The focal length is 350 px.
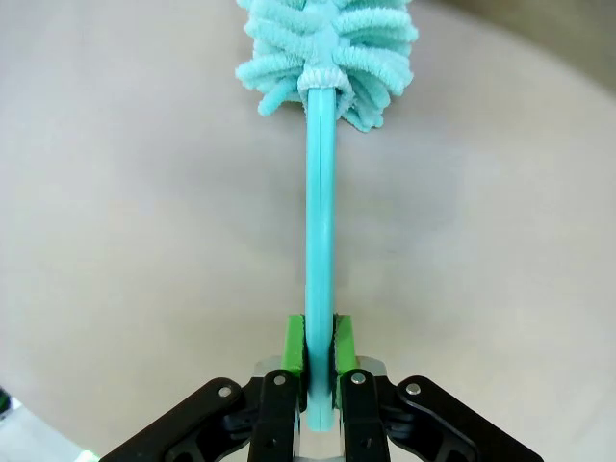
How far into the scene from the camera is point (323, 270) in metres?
0.129

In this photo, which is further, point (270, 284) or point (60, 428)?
point (60, 428)

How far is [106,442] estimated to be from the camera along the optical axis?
0.215m

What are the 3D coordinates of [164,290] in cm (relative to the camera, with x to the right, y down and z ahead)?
(-9.0, 3.1, 19.5)

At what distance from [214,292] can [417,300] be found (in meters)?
0.114

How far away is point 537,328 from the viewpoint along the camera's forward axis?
0.183m

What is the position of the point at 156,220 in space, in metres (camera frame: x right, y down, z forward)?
(-0.093, -0.010, 0.191)

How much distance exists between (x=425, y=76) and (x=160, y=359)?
0.767 ft

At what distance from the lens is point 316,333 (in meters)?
0.130

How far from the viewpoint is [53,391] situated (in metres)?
0.214

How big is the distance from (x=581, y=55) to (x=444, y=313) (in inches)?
7.95

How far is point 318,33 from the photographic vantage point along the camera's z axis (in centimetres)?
12.5

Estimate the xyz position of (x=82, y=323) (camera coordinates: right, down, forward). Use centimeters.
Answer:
(-16.3, 6.1, 20.3)

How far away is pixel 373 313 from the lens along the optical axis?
0.618 ft

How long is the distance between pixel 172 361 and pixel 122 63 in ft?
0.639

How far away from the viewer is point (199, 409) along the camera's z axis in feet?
0.298

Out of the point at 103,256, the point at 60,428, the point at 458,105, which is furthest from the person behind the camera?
the point at 60,428

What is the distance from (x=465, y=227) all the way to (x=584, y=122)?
4.51 inches

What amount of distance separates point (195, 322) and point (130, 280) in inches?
1.97

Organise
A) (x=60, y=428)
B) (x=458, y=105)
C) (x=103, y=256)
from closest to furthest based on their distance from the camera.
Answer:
(x=458, y=105)
(x=103, y=256)
(x=60, y=428)

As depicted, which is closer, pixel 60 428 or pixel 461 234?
pixel 461 234

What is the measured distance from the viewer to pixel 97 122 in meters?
0.187
